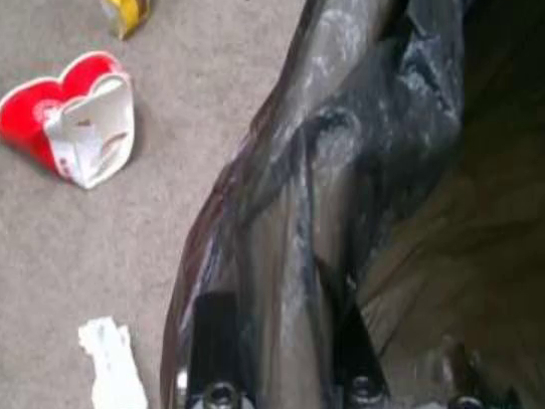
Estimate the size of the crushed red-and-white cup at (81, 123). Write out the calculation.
Physical span ≈ 11.4 cm
Endpoints: (22, 152), (132, 99)
Span in the image = √((132 − 22)² + (152 − 99)²) = 122 px
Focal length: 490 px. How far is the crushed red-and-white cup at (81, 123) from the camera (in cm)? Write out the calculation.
Distance from the camera = focal length × physical span ÷ span in the image = 490 × 11.4 ÷ 122 = 45.8 cm
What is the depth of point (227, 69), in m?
0.619
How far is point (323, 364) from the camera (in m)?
0.102
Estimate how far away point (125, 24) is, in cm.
61.4
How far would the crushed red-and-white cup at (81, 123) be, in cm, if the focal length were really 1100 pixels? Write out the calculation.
Distance from the camera = focal length × physical span ÷ span in the image = 1100 × 11.4 ÷ 122 = 102.8 cm
